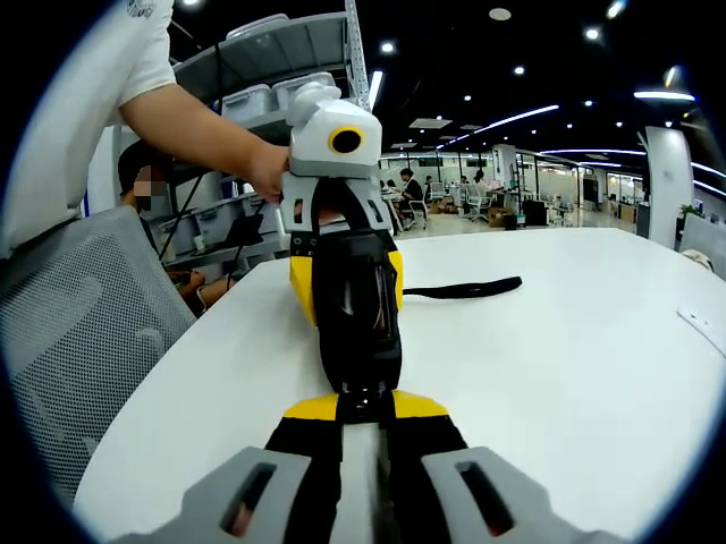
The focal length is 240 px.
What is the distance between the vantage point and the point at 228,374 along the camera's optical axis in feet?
0.493

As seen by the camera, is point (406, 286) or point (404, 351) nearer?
point (404, 351)

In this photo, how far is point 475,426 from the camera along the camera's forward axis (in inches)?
3.70

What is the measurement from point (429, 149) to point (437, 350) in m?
6.321

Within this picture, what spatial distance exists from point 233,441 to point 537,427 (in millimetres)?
161

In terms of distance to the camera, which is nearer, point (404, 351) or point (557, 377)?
point (557, 377)

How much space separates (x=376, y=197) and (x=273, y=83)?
5.469 ft

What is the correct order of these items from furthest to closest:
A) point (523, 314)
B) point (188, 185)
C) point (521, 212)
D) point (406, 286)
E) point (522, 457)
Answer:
point (521, 212)
point (188, 185)
point (406, 286)
point (523, 314)
point (522, 457)

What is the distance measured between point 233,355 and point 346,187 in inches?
7.04

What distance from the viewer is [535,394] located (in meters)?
0.100

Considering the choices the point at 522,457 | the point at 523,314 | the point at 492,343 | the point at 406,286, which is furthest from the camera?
the point at 406,286

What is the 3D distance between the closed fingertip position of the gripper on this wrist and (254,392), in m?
0.079

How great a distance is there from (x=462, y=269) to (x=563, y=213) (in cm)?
562.7

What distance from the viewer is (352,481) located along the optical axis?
77 mm

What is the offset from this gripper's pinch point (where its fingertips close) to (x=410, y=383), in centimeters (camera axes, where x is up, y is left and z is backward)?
(0.0, -2.2, -0.7)

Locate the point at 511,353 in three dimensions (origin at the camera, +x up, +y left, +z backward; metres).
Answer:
(-0.050, -0.099, -0.138)

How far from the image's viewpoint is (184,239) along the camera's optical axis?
1.145 m

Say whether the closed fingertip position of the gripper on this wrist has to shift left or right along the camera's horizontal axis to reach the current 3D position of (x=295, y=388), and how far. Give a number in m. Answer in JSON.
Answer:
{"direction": "left", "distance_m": 0.050}

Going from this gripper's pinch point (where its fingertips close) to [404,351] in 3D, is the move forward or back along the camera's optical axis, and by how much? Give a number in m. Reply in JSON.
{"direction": "forward", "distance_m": 0.036}

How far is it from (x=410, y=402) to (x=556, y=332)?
0.143 meters

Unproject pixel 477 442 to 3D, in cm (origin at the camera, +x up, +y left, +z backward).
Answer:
(-7.7, -5.2, -8.5)

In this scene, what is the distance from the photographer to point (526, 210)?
12.443 feet

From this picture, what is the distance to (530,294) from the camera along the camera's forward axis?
208 mm

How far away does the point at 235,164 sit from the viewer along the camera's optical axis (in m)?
0.233

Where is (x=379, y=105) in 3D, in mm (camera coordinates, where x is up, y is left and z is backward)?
(3445, -244, -3836)

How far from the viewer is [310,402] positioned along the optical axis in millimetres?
93

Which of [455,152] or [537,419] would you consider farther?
[455,152]
